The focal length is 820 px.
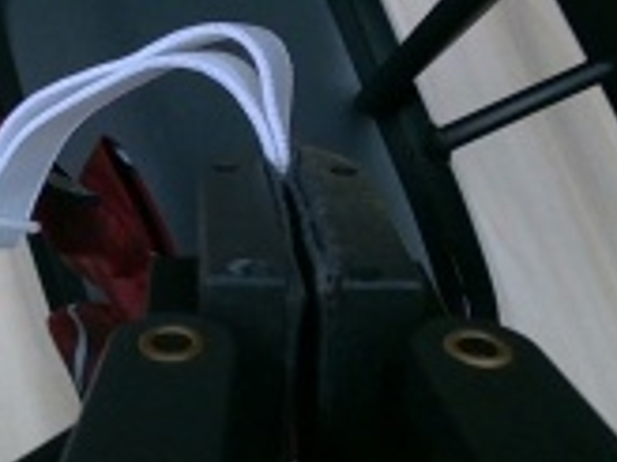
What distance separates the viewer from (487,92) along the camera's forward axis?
0.350 m

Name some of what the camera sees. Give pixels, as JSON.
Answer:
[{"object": "white strap", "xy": [50, 118]}]

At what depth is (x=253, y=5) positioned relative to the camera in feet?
1.095

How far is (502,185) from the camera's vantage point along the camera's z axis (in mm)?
348

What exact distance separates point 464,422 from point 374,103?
0.268 metres

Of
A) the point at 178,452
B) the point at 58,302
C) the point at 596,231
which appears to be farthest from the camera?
the point at 596,231

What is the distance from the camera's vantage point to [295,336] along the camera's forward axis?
0.264 feet

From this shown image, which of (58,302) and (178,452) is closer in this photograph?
(178,452)

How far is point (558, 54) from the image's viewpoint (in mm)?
357

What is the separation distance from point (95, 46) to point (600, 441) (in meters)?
0.293

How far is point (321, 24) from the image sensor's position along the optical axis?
33.8cm

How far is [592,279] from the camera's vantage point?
1.152 ft

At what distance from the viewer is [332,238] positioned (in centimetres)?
8.3

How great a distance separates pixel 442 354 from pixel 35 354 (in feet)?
0.871

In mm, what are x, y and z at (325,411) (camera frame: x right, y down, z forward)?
(1, 17, 81)

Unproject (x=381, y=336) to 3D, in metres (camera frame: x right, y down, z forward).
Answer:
(0.006, 0.009, 0.078)
